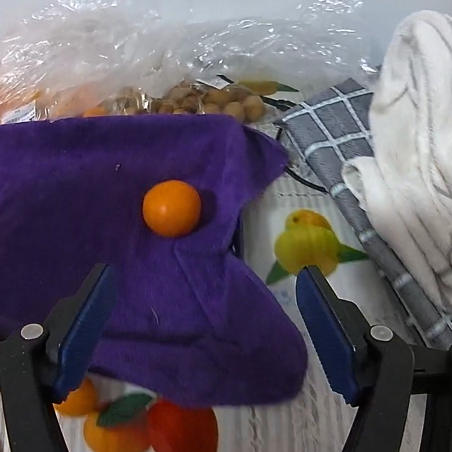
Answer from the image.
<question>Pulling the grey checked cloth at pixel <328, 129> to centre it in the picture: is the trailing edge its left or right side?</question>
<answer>right</answer>
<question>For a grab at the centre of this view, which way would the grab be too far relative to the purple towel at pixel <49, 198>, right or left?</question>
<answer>right</answer>
